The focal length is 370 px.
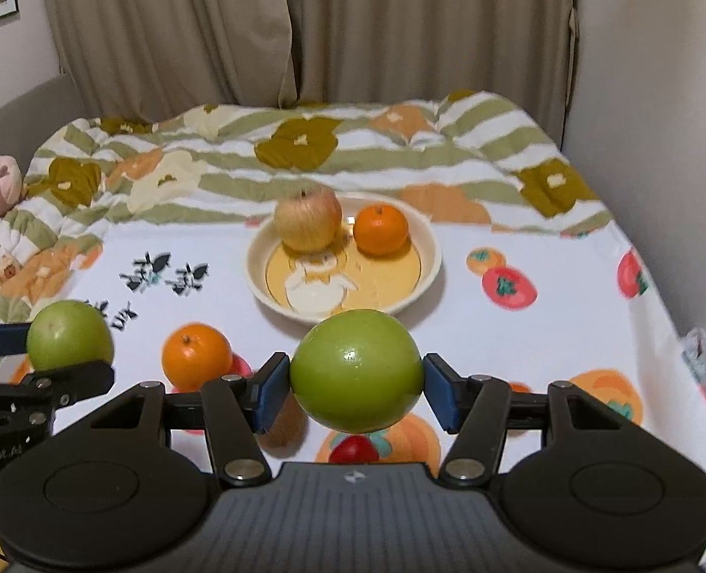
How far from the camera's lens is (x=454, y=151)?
86.9cm

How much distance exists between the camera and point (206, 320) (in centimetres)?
35.8

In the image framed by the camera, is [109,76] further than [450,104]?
Yes

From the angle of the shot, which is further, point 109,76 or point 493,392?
point 109,76

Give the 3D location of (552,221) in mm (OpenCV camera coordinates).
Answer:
(431, -137, 719)

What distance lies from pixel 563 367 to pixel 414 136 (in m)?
0.916

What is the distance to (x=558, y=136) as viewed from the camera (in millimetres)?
1255

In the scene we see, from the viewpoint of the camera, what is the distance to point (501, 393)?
0.288 feet

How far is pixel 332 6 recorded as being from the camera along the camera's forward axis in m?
1.048

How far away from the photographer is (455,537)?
0.138 feet

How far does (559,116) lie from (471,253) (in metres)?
1.204

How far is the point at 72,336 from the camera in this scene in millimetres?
143

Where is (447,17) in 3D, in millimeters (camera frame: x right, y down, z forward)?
(338, -952, 1052)

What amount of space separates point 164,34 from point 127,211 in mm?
814

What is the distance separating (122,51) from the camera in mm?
1131

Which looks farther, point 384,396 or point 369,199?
point 369,199

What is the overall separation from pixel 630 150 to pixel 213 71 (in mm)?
1492

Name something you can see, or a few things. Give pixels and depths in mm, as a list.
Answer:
- yellow-red apple (309,217): 369 mm
- mandarin (380,230): 380 mm
- cream bowl (428,269): 360 mm
- striped quilt (297,153): 968 mm
- white fruit-print cloth (524,344): 316 mm
- red cherry tomato (354,449): 238 mm
